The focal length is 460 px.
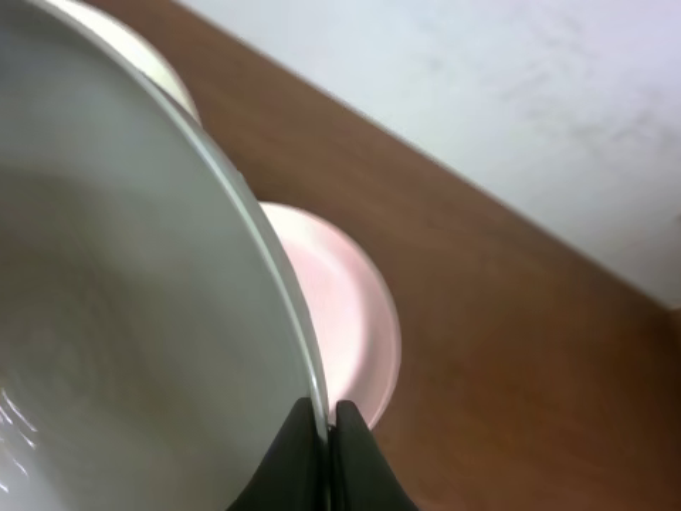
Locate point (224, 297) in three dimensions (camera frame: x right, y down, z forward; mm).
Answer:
(-30, 11, 117)

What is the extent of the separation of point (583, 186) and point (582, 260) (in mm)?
140

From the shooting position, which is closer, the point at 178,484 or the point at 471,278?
the point at 178,484

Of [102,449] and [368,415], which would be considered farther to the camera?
[368,415]

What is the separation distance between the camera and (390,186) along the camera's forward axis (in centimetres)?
51.6

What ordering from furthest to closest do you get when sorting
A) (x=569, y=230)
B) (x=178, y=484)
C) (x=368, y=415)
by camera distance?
(x=569, y=230), (x=368, y=415), (x=178, y=484)

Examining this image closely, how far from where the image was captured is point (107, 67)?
3.82 inches

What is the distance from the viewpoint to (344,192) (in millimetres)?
468

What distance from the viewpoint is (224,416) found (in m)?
0.122

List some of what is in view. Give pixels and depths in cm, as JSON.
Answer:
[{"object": "plate", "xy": [58, 256], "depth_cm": 12.8}]

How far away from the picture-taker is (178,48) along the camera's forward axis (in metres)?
0.432

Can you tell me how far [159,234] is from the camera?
0.382 ft

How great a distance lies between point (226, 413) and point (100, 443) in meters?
0.047

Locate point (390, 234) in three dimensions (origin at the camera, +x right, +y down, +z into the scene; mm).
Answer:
(51, -21, 478)

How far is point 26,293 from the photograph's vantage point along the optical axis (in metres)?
0.135

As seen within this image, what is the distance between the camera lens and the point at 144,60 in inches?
13.02

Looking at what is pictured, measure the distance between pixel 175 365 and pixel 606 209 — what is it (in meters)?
0.660

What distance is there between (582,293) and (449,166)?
262 mm
